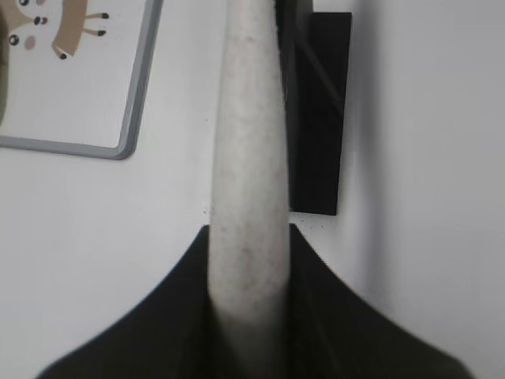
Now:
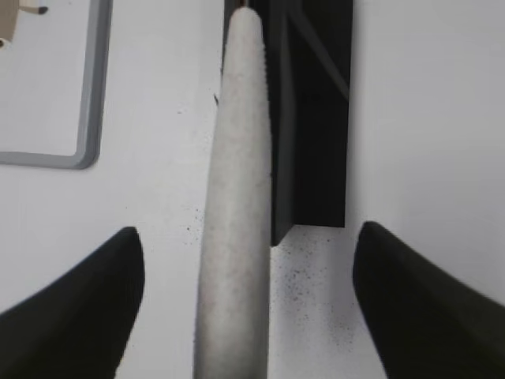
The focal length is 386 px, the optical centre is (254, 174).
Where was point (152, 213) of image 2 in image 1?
[177, 198]
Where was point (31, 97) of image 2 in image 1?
[85, 100]
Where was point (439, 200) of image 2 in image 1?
[414, 196]
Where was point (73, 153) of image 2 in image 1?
[115, 146]
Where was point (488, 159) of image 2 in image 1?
[455, 164]
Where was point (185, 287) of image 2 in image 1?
hidden
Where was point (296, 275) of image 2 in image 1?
hidden
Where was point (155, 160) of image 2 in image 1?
[182, 155]
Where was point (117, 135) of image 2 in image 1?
[153, 133]
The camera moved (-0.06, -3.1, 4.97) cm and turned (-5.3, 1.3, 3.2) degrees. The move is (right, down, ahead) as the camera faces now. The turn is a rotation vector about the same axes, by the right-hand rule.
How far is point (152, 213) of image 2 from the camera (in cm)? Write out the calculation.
In image 1: (177, 198)
Lens distortion: small
Corrected for the turn = (177, 198) rotated by (5.3, -1.3, -3.2) degrees = (168, 167)
Disparity in y = 167 - 213 = -46 px
Pixels from centre = 167 - 174 = -7 px
Depth = (focal length * move down - pixels from centre * move ahead) / disparity = (386 * (-3.1) - (-7) * 4.97) / (-46) = (-1196.6 - (-34.79)) / (-46) = -1161.81 / (-46) = 25.3 cm
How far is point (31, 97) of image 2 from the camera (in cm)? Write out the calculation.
In image 1: (85, 100)
Lens distortion: small
Corrected for the turn = (85, 100) rotated by (5.3, -1.3, -3.2) degrees = (66, 71)
Disparity in x = 66 - 31 = 35 px
Pixels from centre = 66 - 254 = -188 px
Depth = (focal length * move right - pixels from centre * move ahead) / disparity = (386 * (-0.06) - (-188) * 4.97) / 35 = (-23.16 - (-934.36)) / 35 = 911.2 / 35 = 26.0 cm
